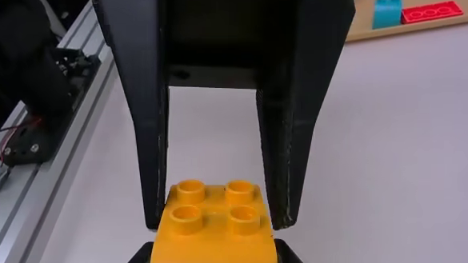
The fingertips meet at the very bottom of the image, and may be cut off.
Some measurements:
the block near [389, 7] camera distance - 40.5 centimetres
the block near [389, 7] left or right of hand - right
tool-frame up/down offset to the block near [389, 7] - up: 5.6 centimetres
